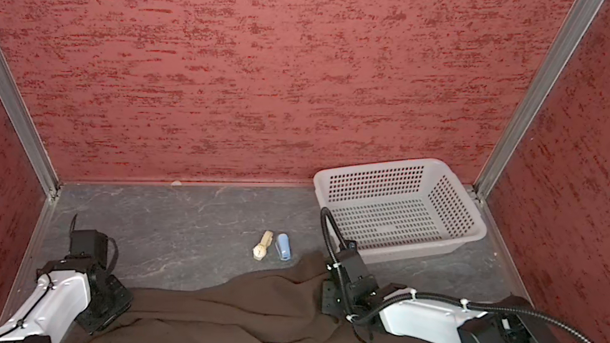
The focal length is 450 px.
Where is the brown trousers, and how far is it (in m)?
(275, 311), 0.964 m
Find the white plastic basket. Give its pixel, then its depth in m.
(393, 211), 1.179 m
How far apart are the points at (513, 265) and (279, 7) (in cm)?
84.7
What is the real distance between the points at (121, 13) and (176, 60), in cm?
14.1
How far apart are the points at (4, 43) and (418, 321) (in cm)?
97.9
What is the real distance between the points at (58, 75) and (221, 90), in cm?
36.8
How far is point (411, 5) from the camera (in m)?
0.892
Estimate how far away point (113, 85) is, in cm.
103.6
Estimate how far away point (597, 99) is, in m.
0.873
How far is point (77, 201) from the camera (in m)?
1.205
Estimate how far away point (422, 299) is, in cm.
63.9
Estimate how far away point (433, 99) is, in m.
1.062
